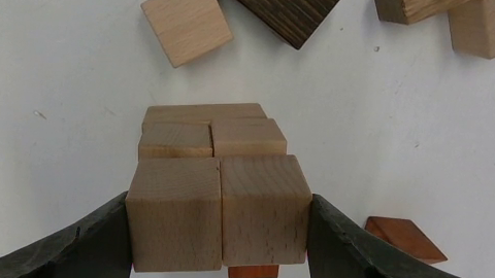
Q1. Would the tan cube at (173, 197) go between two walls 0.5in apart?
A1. no

